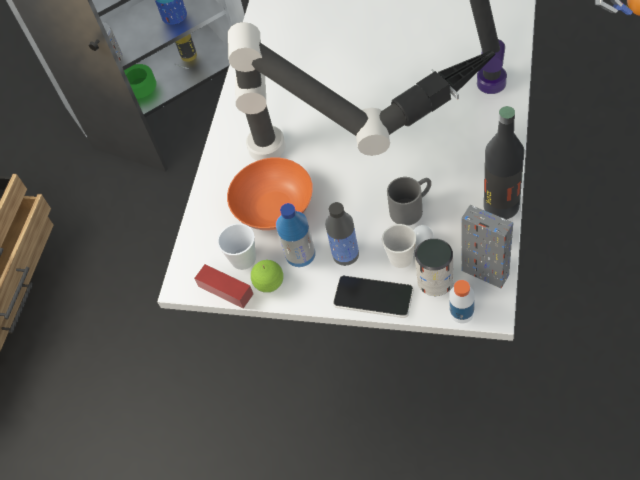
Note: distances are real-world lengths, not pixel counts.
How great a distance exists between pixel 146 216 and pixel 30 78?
822 mm

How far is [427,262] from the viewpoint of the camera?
1729 mm

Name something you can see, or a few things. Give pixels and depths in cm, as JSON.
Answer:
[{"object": "box", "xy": [486, 245], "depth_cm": 170.0}]

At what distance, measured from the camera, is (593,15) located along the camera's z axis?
3.00 m

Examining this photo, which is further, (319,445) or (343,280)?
(319,445)

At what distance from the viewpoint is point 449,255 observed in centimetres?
173.0

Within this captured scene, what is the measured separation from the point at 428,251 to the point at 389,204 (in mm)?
184

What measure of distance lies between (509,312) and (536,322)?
68.3 centimetres

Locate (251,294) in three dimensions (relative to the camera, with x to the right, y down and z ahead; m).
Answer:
(-0.143, 0.114, 1.862)

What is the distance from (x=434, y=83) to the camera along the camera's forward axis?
6.046ft

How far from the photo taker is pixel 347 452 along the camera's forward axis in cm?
228.6

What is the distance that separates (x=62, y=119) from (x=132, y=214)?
0.52m

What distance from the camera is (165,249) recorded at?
2712 millimetres

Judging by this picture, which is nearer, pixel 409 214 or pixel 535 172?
pixel 409 214

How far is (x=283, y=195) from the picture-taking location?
199.8cm

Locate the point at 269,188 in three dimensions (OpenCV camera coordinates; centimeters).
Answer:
(-11.4, -11.6, 201.2)

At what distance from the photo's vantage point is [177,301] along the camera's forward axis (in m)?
1.89

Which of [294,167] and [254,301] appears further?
[294,167]
